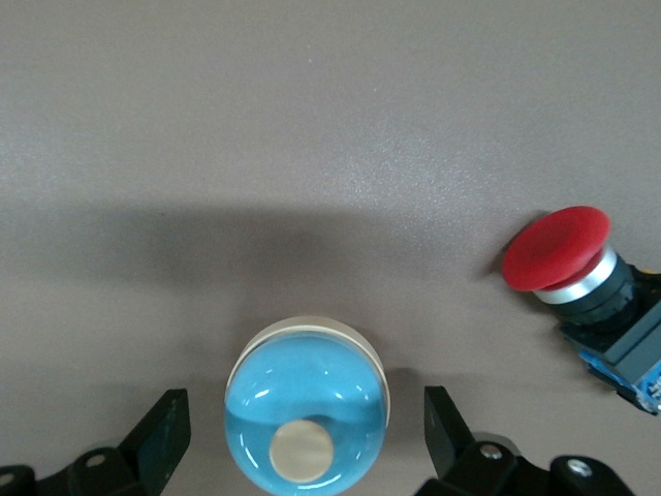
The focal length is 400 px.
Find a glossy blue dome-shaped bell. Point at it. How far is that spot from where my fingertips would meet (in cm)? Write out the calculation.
Where the fingertips would meet: at (306, 395), depth ≈ 16.4 cm
Glossy blue dome-shaped bell: at (308, 398), depth ≈ 12.5 cm
Forward = object depth − fingertip depth = 12.5 − 16.4 = -3.9 cm
Right of the fingertips ≈ 0.3 cm
Down from the fingertips ≈ -1.3 cm
Total distance = √(forward² + right² + down²) = √((-3.9)² + 0.3² + (-1.3)²) = 4.1 cm
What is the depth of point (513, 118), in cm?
15.2
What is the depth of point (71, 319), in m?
0.157
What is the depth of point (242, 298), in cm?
15.8
